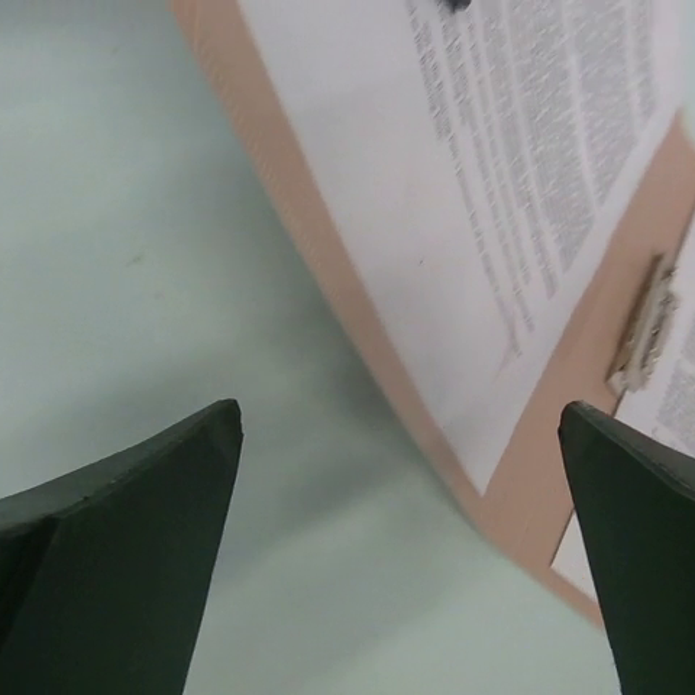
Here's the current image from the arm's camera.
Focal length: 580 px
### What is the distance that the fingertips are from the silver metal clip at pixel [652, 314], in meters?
approx 0.204 m

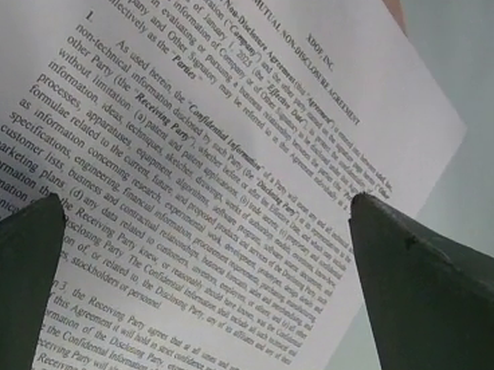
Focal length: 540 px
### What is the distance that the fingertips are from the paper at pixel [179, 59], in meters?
approx 0.051 m

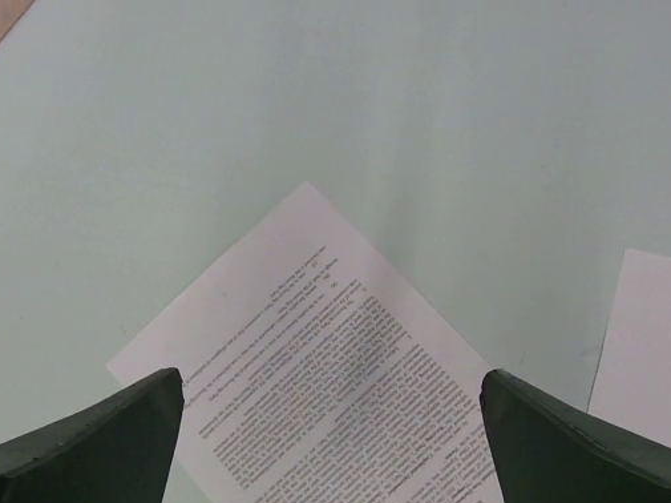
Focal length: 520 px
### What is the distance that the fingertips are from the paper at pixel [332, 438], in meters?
approx 0.226 m

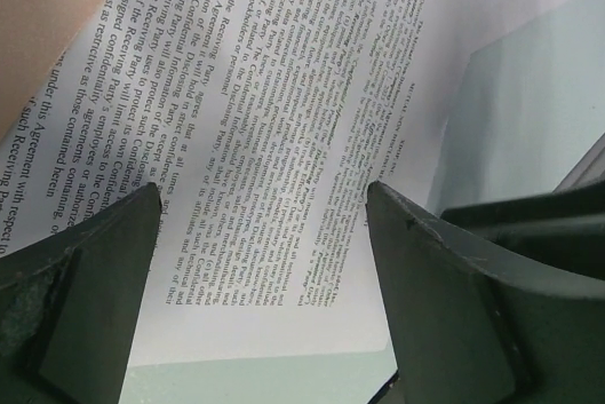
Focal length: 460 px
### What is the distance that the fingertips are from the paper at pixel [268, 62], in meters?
approx 0.051 m

